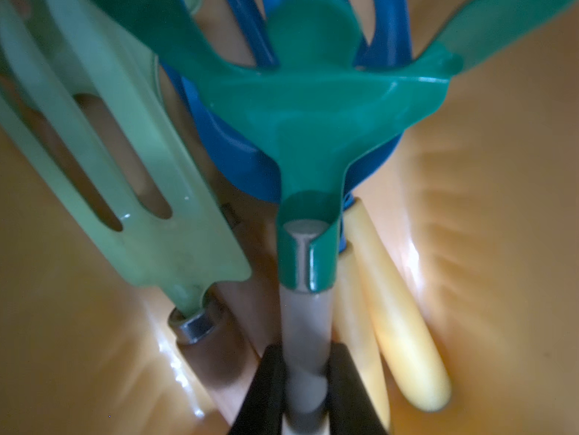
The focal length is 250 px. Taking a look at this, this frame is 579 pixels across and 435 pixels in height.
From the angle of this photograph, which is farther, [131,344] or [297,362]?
[131,344]

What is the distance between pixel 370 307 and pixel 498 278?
0.155ft

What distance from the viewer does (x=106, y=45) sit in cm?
7.3

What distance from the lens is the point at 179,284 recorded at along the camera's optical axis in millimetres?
101

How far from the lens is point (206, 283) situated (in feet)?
0.327

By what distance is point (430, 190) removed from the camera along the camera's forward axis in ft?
0.345

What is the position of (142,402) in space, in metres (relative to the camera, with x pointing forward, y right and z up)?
(0.112, -0.063, -0.074)

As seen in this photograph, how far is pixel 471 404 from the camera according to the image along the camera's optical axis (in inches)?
4.29

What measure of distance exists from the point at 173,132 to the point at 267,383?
0.255ft

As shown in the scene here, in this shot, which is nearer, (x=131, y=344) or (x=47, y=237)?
(x=47, y=237)

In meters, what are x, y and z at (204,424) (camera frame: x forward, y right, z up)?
(0.129, -0.043, -0.097)

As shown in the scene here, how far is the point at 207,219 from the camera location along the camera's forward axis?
0.294 ft

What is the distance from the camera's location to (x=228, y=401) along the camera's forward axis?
10.9 cm

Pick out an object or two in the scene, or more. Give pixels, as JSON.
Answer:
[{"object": "hand rake", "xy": [309, 120]}]

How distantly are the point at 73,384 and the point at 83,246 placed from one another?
0.045m

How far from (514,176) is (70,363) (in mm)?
154

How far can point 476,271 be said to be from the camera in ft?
0.307
